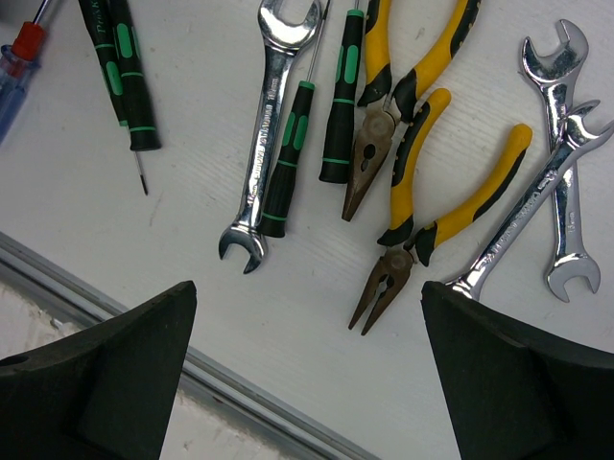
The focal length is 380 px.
The shorter screwdriver near <280, 192> sits on which side of the fingers, left or right?
left
Find the left/right offset of the silver wrench near <578, 141> relative to the tips of the gripper. In cm, please.
right 15.0 cm
Tool tip moves 20 cm along its heading. Still short of the shorter screwdriver near <280, 192> afterwards?
no
how much further does the gripper need to advance to be level with the silver wrench near <578, 141>
In cm, please.
9.1 cm
